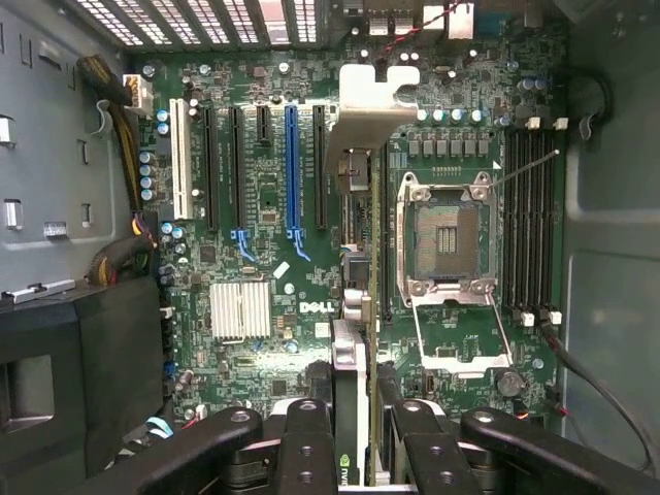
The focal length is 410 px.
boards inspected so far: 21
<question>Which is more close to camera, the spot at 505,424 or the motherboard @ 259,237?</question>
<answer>spot at 505,424</answer>
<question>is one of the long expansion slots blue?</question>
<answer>Yes, one is blue.</answer>
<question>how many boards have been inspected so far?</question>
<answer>21 boards have been inspected so far.</answer>
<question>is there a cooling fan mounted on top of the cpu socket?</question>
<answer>No, there's no fan on the socket.</answer>
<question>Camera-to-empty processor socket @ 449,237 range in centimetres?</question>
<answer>31</answer>
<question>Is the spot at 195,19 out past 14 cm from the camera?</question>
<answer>Yep</answer>
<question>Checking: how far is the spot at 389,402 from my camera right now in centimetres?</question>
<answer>12</answer>
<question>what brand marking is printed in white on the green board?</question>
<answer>DELL</answer>
